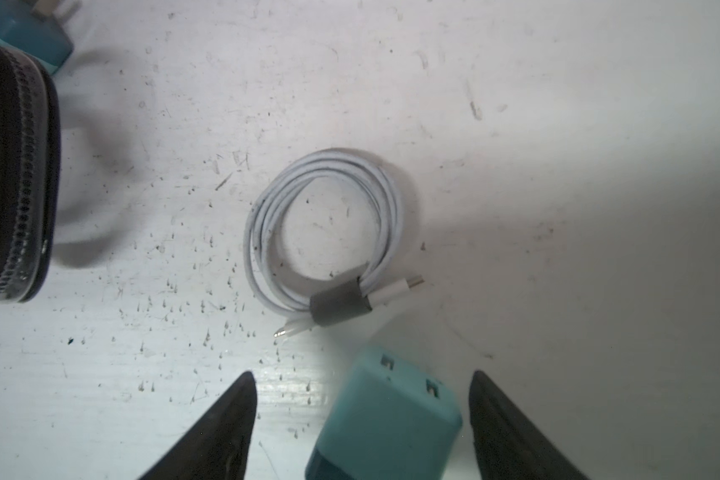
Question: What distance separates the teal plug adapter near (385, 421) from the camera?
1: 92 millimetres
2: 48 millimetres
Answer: 1

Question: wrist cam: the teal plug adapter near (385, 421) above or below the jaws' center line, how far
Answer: down: 6 millimetres

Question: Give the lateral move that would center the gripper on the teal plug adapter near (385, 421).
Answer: right: 7 millimetres

